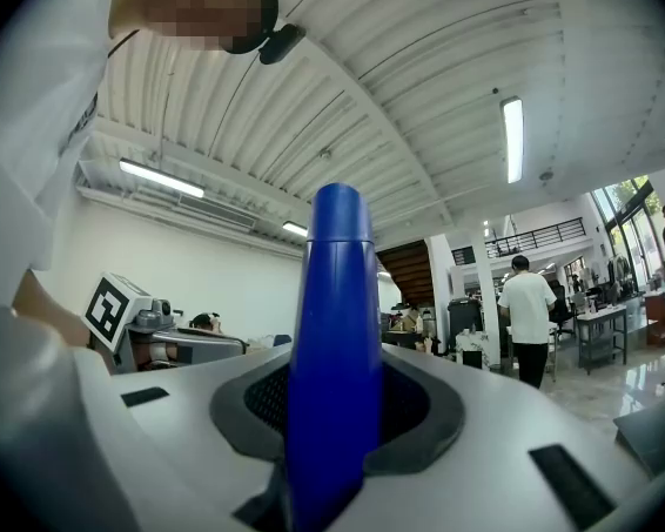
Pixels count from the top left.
**Question:** farther from camera: point [340, 140] or point [296, 192]? Answer in JSON.
**Answer:** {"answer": "point [296, 192]"}

**Question:** What is the depth value of point [418, 241]? Answer in feet. Answer in JSON.
**Answer:** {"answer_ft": 12.5}

**Question:** So how far away from us is point [240, 177] in this picture? Answer in feet. Answer in JSON.
**Answer:** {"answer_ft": 6.4}

**Question:** how much farther is point [216, 253] compared to point [275, 103]
Answer in feet. Answer in JSON.
**Answer:** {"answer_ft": 6.1}

**Question:** From the camera, how far is point [228, 200]? Answer in feet. Answer in JSON.
**Answer:** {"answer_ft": 8.3}

**Question:** From point [418, 241], how far is point [240, 177]? Answer in feet. Answer in JSON.
**Answer:** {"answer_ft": 12.2}

**Question:** Estimate the distance that separates point [275, 103] and point [296, 192]. Answer in feet. Answer in JSON.
**Answer:** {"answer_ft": 4.3}

